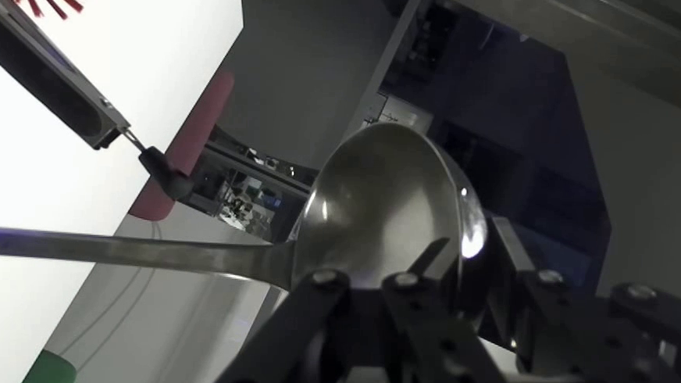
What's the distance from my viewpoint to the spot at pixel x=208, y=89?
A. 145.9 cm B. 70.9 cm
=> A
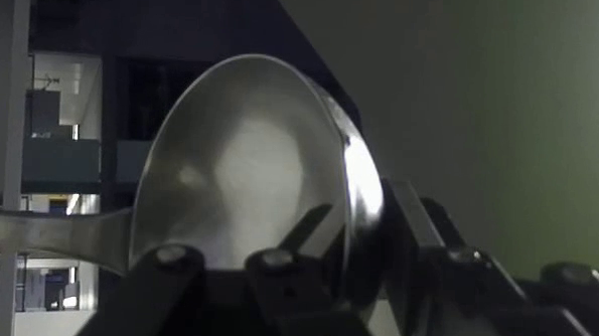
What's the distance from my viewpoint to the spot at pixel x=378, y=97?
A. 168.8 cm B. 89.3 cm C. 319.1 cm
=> C
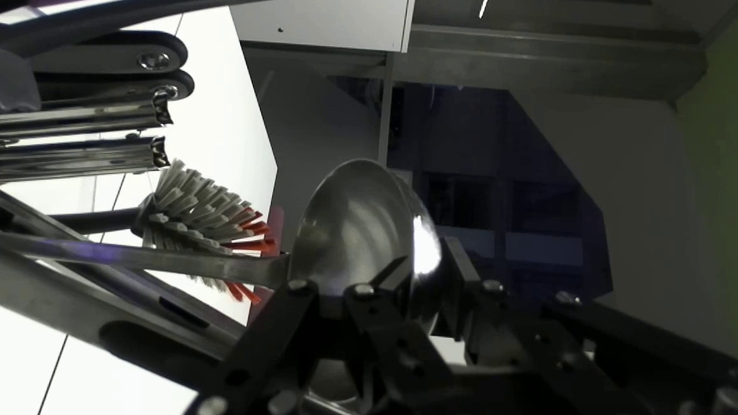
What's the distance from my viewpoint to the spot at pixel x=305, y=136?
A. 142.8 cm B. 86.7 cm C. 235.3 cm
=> C
